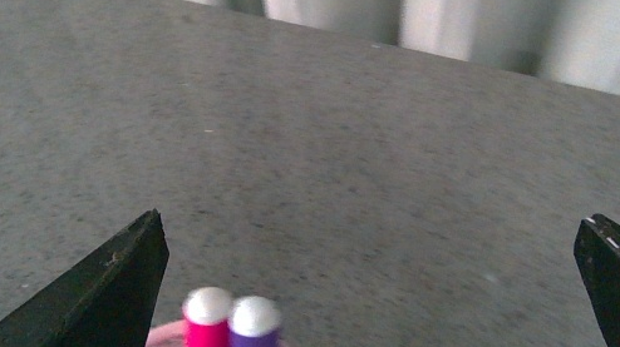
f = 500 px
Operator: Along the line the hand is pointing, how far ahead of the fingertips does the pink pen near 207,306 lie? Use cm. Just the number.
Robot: 2.7
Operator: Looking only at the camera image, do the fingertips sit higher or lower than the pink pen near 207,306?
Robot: higher
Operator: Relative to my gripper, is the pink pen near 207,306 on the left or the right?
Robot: left
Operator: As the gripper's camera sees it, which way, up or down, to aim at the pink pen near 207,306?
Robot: down
